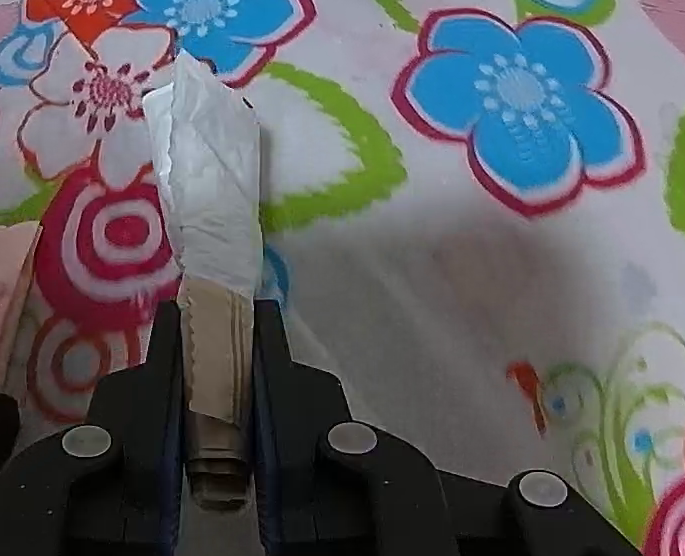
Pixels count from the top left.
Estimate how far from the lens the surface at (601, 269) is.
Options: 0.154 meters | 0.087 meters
0.154 meters
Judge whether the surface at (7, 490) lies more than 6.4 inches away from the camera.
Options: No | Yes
No
